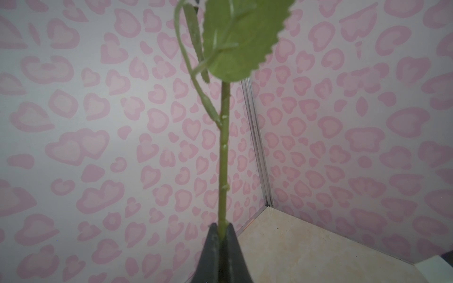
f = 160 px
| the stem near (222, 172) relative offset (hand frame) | Right: 0.0 inches, up: 1.4 inches, forward: 0.3 inches |
